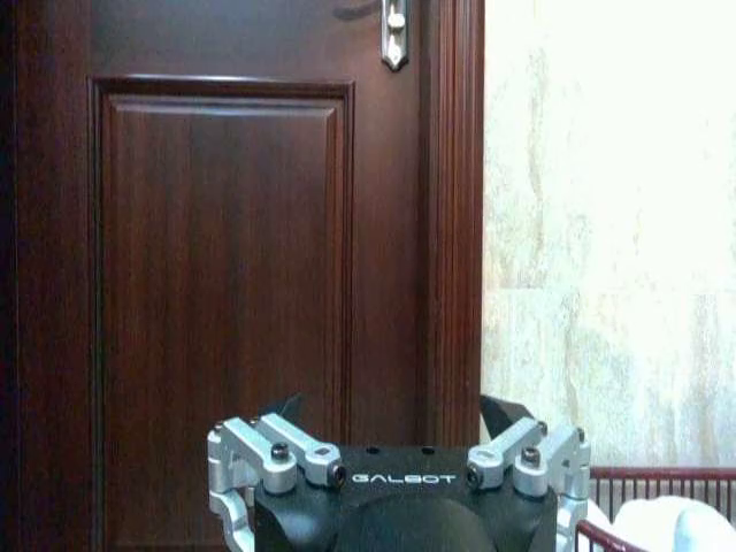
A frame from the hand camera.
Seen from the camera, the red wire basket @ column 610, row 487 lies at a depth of 54 cm.
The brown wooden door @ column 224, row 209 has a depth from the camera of 64 cm.
